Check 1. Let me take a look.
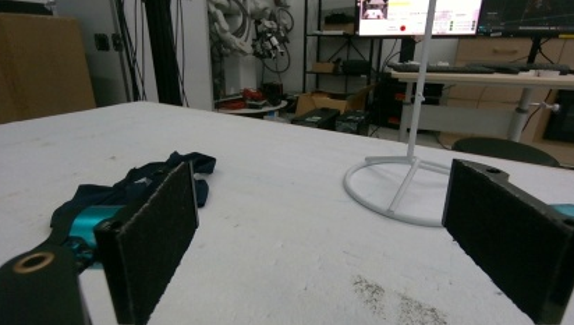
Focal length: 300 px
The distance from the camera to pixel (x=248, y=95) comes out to 311 centimeters.
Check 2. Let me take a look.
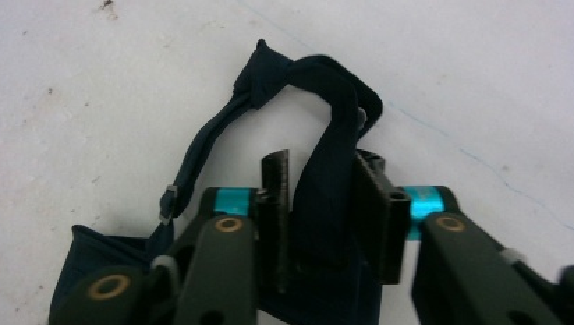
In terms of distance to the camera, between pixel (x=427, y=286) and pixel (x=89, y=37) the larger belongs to pixel (x=89, y=37).
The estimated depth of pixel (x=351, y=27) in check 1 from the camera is 308 centimeters.
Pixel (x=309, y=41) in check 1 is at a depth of 348 centimeters.
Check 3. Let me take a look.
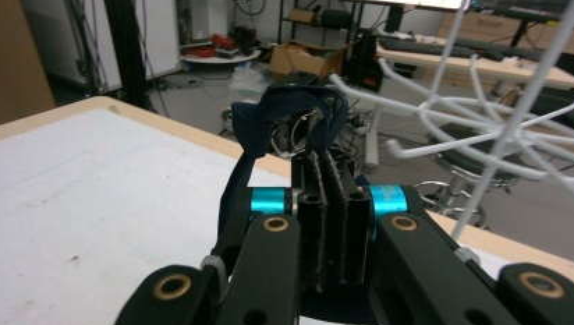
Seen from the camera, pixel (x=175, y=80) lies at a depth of 261 centimeters.
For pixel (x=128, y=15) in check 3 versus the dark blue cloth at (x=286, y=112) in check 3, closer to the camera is the dark blue cloth at (x=286, y=112) in check 3.
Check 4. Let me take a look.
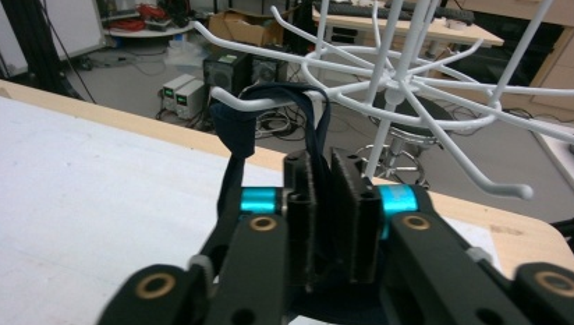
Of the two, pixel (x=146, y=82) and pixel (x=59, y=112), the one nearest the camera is pixel (x=59, y=112).
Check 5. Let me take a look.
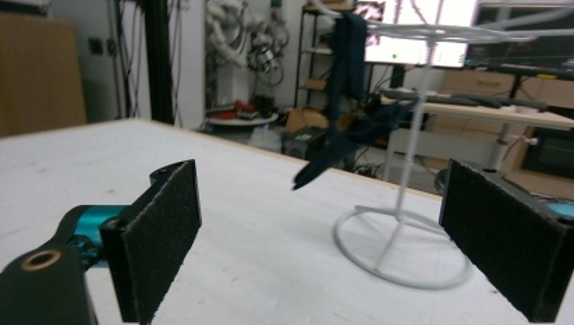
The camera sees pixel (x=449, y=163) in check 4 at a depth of 177 centimeters.
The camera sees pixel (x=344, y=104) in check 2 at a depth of 10 centimeters.
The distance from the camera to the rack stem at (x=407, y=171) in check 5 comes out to 29 centimeters.
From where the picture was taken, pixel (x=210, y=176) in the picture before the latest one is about 39 centimeters away.
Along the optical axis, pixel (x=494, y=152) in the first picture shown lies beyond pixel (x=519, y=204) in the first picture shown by 98 centimeters.
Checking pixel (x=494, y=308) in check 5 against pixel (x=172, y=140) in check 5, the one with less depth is pixel (x=494, y=308) in check 5.
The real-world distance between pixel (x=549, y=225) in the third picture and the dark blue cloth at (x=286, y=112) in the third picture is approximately 203 centimeters.
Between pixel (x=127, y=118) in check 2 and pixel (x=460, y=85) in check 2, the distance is 14 centimeters.
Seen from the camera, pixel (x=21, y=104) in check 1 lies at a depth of 152 centimeters.
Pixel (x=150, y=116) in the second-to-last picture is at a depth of 176 centimeters.
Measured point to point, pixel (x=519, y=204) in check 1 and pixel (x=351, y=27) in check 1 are 336 centimeters apart.
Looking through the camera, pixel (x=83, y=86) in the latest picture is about 214 centimeters away.
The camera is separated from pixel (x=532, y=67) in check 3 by 130 centimeters.
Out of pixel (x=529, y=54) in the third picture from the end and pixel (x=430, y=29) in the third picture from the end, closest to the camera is pixel (x=529, y=54) in the third picture from the end.
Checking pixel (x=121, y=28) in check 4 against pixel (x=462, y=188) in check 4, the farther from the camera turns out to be pixel (x=121, y=28) in check 4.
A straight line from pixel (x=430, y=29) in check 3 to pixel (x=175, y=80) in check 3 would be 216 centimeters long.
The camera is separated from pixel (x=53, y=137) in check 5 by 56 centimeters.
